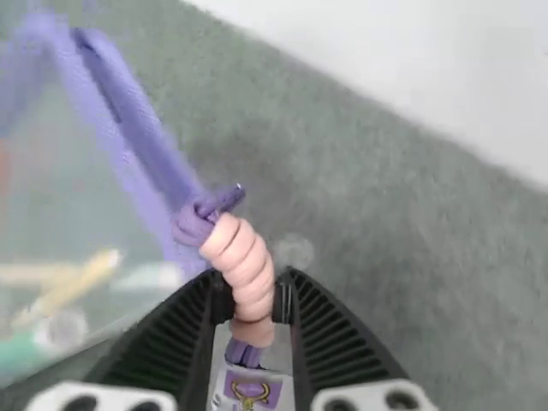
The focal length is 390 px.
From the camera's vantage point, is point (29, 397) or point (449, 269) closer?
point (29, 397)

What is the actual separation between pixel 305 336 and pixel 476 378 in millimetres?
296

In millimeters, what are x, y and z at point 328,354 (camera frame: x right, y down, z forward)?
(11, 34, 90)

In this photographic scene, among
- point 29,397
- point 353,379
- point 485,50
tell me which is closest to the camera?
point 353,379

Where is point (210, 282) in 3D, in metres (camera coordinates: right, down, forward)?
(-0.021, 0.022, 0.110)

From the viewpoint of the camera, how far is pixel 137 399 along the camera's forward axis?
0.232 ft

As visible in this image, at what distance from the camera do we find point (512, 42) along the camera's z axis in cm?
29.8

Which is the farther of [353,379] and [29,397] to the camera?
[29,397]

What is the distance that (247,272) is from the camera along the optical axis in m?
0.111

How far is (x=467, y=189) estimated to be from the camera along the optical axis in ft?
1.291

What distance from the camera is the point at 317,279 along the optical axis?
1.050ft

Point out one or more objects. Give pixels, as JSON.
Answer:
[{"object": "short purple cord", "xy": [201, 218]}]

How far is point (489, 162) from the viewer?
404mm

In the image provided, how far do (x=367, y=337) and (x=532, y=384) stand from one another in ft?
1.092

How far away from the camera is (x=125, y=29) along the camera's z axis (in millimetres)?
368

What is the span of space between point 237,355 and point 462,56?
1.009 feet

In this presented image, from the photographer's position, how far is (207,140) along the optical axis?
0.343 m

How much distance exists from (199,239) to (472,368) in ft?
1.014
